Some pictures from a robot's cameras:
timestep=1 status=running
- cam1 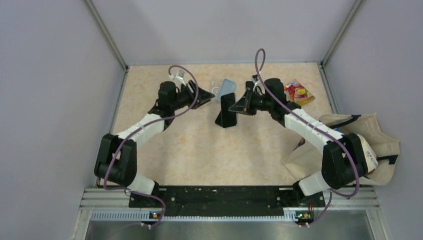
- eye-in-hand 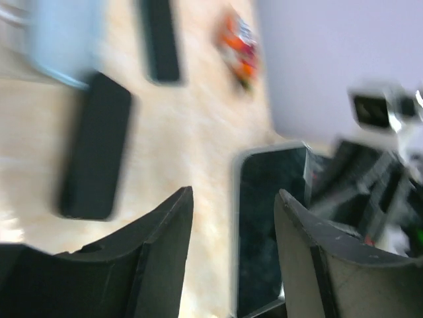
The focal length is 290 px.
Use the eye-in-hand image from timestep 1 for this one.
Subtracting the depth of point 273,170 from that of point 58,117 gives 0.073 m.
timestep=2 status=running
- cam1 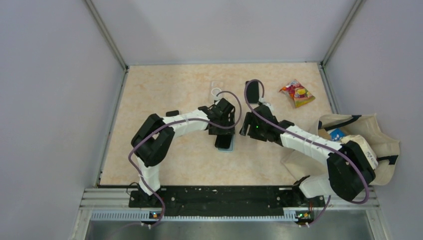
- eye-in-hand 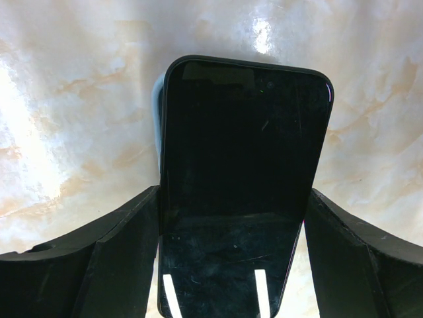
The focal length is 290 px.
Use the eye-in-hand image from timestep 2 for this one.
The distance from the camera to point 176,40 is 0.130 m.
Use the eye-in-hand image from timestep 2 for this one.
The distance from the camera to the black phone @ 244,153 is 0.126 m.
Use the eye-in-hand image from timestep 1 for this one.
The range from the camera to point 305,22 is 0.705 m.
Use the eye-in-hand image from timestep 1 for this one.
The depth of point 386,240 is 0.239 m.
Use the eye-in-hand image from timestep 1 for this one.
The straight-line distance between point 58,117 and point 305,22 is 0.651 m.
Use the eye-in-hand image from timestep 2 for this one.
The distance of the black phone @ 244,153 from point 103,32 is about 0.079 m.
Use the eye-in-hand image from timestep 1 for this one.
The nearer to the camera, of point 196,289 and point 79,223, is point 79,223.
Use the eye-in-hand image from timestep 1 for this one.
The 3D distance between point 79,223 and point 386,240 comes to 0.288 m.
